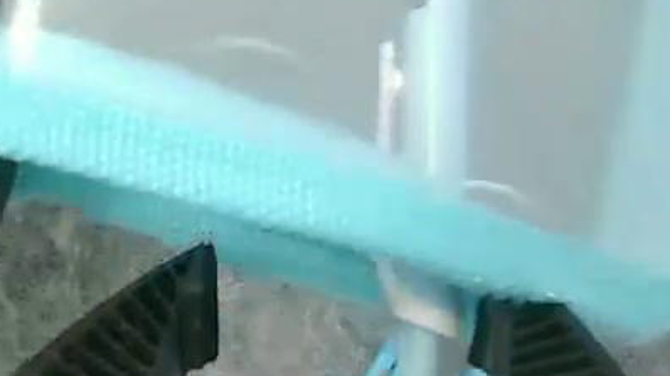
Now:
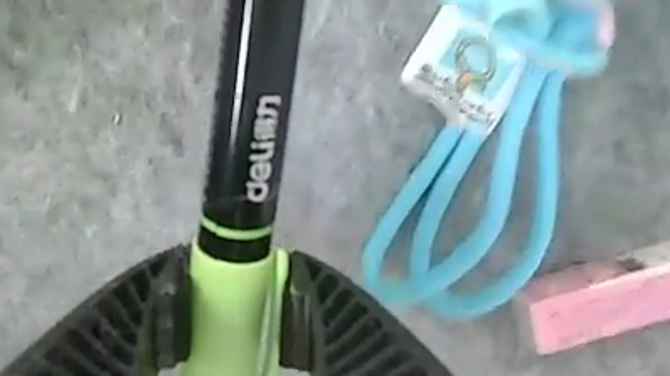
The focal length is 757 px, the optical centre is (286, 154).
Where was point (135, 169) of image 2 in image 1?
out of view
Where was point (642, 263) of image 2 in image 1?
out of view
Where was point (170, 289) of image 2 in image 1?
on the gripper
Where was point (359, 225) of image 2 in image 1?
out of view
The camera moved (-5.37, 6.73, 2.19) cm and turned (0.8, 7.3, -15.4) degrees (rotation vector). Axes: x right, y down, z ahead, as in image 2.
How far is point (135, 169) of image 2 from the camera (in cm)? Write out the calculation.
In image 1: out of view, so can't triangulate
Depth ≈ 21.1 cm
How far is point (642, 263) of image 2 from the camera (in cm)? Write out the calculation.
In image 1: out of view, so can't triangulate
Depth ≈ 22.0 cm
